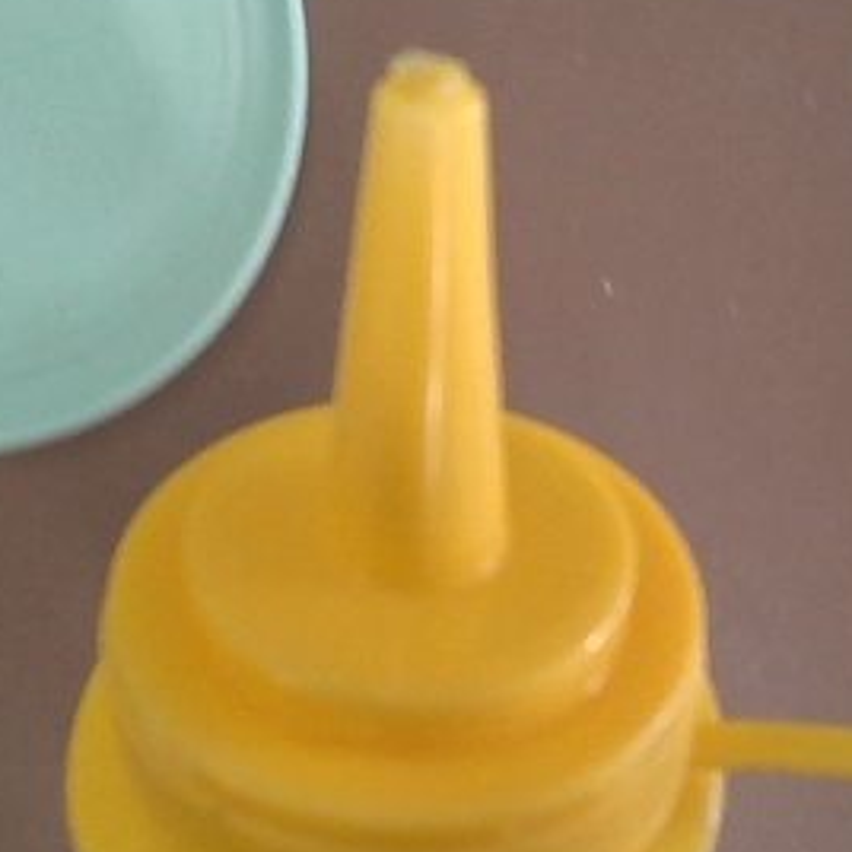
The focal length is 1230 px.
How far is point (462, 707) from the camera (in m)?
0.090
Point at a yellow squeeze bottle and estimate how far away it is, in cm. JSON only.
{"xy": [392, 805], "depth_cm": 8.8}
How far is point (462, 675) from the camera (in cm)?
9.1
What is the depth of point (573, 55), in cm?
31.0
